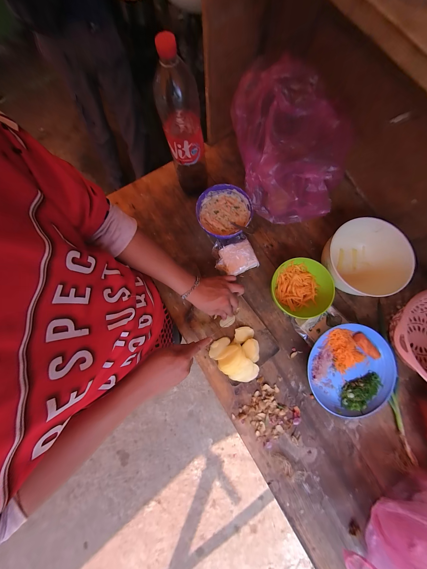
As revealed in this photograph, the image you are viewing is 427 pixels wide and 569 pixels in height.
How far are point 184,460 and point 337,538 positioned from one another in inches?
38.87

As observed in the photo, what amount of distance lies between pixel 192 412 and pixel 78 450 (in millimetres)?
1057

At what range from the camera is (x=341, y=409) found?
452 mm

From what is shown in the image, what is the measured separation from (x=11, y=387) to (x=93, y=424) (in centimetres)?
20.4

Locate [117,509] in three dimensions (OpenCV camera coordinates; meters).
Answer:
(-0.562, 1.326, 1.081)

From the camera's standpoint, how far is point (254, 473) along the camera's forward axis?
1.117m

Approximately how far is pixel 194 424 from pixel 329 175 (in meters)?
1.411

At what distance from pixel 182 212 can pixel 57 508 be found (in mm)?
1724

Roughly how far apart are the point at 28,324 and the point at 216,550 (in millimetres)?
1717

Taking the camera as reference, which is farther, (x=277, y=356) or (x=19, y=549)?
(x=19, y=549)

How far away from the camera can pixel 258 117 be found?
0.421 meters

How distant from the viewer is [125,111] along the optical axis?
0.806 metres

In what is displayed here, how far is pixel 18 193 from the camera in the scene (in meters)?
0.171

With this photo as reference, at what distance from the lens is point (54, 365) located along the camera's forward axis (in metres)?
0.193

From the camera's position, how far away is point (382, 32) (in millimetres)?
180

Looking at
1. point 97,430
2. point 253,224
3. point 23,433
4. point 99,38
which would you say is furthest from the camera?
point 99,38

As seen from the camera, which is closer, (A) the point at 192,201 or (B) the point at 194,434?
(A) the point at 192,201

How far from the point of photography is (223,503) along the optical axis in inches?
42.80

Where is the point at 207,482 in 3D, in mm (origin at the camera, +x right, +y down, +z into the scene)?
(-36, 1189, 1102)

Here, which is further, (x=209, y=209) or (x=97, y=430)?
(x=209, y=209)

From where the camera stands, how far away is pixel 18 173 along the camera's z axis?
0.579 ft

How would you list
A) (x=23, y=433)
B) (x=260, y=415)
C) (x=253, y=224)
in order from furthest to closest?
(x=253, y=224)
(x=260, y=415)
(x=23, y=433)

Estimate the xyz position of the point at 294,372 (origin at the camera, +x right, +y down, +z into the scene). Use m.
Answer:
(0.216, 0.236, 0.492)
